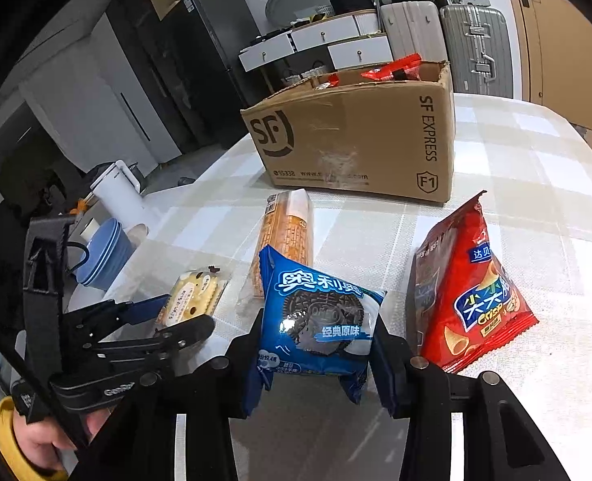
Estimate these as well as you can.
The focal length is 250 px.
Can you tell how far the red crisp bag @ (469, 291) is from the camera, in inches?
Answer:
3.6 in or so.
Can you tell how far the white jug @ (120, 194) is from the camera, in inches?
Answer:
30.2 in or so.
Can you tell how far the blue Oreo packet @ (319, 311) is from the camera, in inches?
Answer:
3.8 in or so.
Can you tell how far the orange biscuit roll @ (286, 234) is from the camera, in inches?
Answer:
7.5 in or so.
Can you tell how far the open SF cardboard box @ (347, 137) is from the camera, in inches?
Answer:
7.6 in or so.
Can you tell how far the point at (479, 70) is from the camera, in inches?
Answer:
33.1 in or so.
